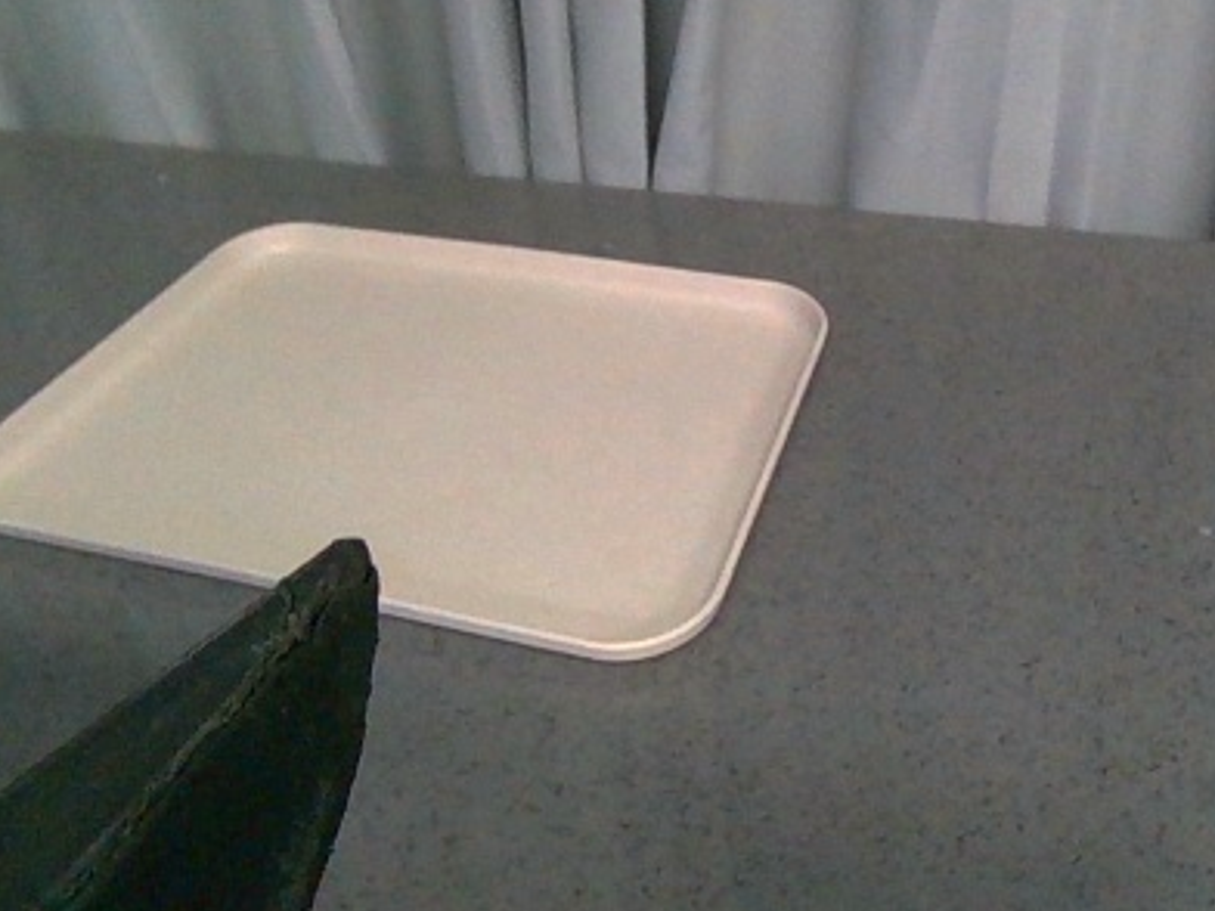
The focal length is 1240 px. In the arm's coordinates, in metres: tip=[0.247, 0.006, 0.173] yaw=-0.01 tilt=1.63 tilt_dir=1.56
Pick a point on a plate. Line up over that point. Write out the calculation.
Plate: at (416, 435)
Spot straight below the gripper: below the image
Offset right in the image: about -0.160 m
Offset up in the image: about 0.341 m
Image right, in the arm's axes = (cos(yaw), sin(yaw)) = (cos(-0.01), sin(-0.01)) = (1.000, -0.010)
Image up, in the arm's axes = (-sin(yaw), cos(yaw)) = (0.010, 1.000)
Move = offset right * image right + offset up * image up = -0.160 * (1.000, -0.010) + 0.341 * (0.010, 1.000) = (-0.157, 0.343) m
Goal = tip + move = (0.247, 0.006) + (-0.157, 0.343) = (0.090, 0.349) m
Distance to move = sqrt((-0.157)^2 + 0.343^2) = 0.377 m
Lined up already (within 0.02 m)? 0.377 >= 0.02, so no
